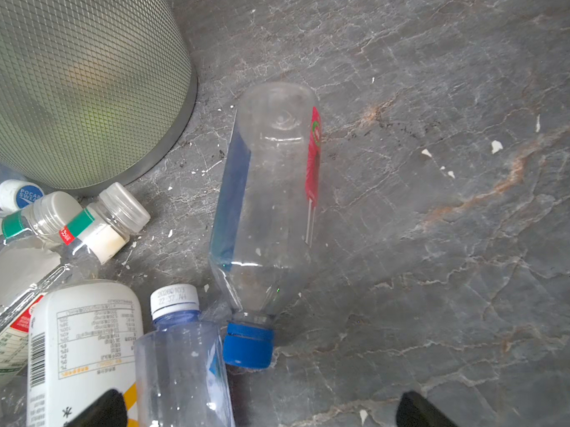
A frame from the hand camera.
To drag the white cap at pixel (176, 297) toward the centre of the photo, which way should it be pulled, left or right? Right.
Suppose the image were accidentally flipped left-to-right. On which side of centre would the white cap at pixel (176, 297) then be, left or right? Right.
